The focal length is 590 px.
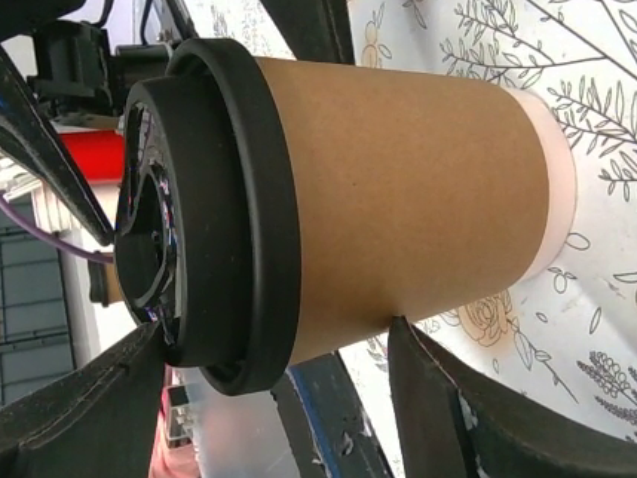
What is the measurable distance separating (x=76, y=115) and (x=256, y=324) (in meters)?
0.436

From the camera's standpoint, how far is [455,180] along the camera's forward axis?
13.8 centimetres

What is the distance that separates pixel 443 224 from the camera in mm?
137

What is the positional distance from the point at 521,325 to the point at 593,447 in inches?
4.62

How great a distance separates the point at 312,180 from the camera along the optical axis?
0.118 m

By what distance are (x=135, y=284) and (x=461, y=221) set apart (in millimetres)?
89

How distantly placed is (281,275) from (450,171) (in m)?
0.050

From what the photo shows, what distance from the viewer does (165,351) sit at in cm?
13.2

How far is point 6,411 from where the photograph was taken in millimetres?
85

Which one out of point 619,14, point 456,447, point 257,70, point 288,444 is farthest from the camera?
point 288,444

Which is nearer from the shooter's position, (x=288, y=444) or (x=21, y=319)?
(x=288, y=444)

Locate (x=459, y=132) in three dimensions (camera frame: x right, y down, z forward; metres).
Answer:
(0.034, -0.025, 0.142)

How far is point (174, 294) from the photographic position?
13.5 cm

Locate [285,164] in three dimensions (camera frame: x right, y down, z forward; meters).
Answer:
(-0.006, -0.014, 0.112)

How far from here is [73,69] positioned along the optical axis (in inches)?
18.72

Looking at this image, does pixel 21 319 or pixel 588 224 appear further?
pixel 21 319

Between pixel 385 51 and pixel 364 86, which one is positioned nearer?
pixel 364 86

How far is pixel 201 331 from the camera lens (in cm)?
12.0

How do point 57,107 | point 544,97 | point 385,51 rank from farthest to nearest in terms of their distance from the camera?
point 57,107 > point 385,51 > point 544,97

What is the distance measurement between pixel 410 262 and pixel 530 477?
74mm

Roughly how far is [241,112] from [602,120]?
0.095m

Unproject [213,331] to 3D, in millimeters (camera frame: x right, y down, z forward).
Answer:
(-22, 19, 121)

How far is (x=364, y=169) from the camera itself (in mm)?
125
